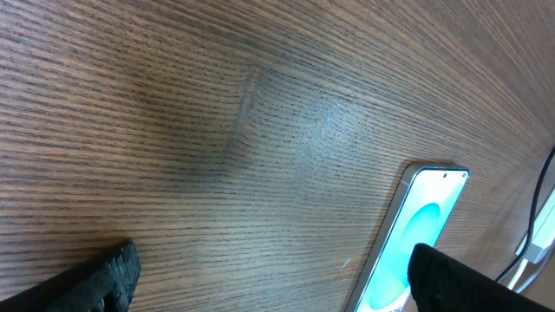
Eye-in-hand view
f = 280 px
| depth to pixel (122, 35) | 2.9 inches |
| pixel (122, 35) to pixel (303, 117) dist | 2.7 inches |
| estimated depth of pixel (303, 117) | 4.5 inches |
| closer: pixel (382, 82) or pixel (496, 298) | pixel (496, 298) |
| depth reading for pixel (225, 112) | 3.8 inches |
